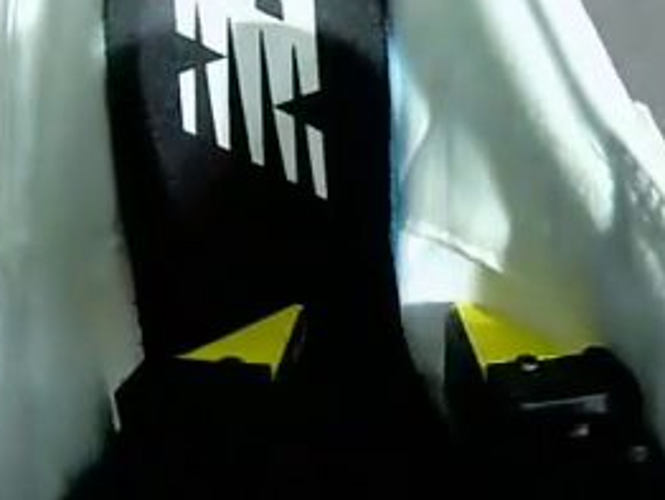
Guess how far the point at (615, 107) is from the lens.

Around 0.060 meters

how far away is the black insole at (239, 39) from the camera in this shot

Around 0.101 meters

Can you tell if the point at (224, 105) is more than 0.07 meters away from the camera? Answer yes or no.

Yes

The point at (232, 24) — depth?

Around 0.100 meters

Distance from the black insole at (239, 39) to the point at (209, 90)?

Around 0.012 meters

